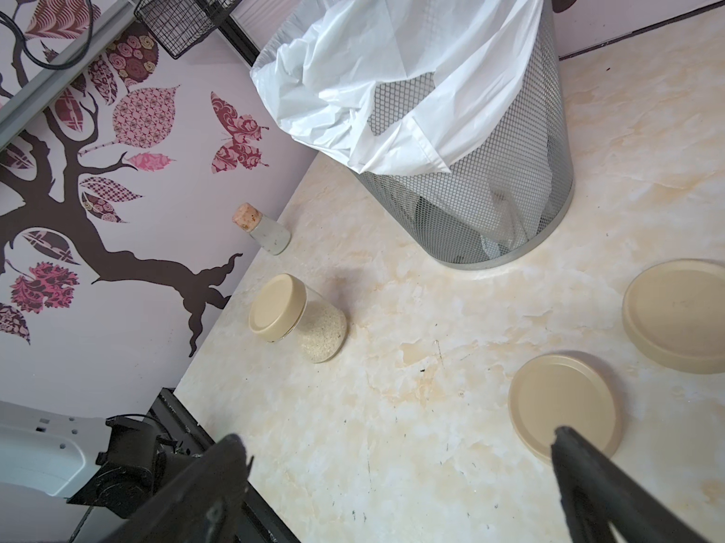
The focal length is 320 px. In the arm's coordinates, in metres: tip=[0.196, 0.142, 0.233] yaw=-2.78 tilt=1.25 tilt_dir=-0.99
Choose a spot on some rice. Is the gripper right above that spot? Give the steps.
Rice: at (323, 335)
Where the gripper would land: (561, 521)
Offset right in the image ≈ -0.237 m
Offset up in the image ≈ 0.193 m
Image right, in the arm's axes = (cos(yaw), sin(yaw)) = (cos(-2.78), sin(-2.78)) = (-0.935, -0.354)
Image up, in the arm's axes = (-sin(yaw), cos(yaw)) = (0.354, -0.935)
Move = offset right × image right + offset up × image up = -0.237 × (-0.935, -0.354) + 0.193 × (0.354, -0.935) = (0.290, -0.097) m
Goal = tip + move = (0.196, 0.142) + (0.290, -0.097) = (0.486, 0.045) m
Distance to move = √(0.290² + (-0.097)²) = 0.306 m
Lined up (within 0.02 m)? 0.306 ≥ 0.02, so no
